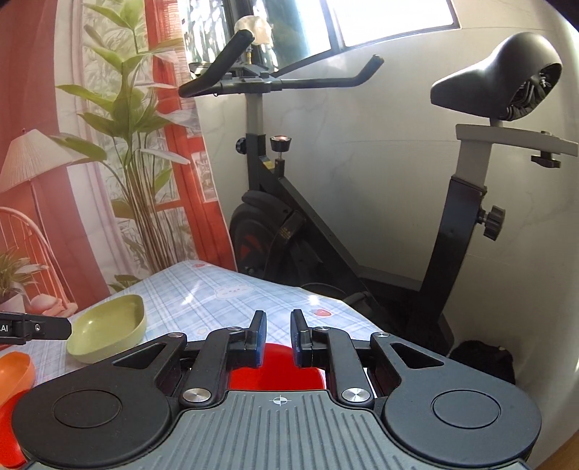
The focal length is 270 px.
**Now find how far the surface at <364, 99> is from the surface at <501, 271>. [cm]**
62.7cm

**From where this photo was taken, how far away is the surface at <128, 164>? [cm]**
60.8cm

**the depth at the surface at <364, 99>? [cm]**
70.0cm

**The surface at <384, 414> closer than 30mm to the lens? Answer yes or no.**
no

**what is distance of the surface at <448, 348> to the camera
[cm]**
47.7cm

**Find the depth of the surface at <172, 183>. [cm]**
69.0cm

